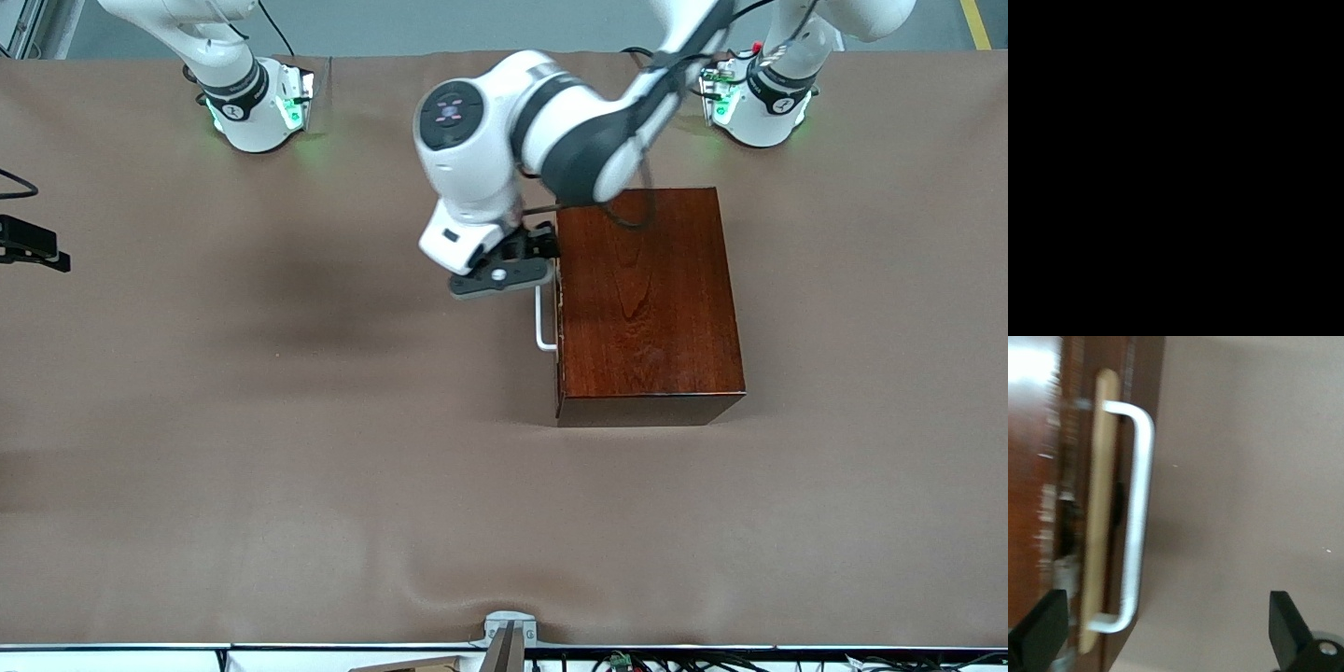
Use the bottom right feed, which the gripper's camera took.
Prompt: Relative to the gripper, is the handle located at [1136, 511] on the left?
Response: Yes

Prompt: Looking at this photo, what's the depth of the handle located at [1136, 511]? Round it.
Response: About 9 in

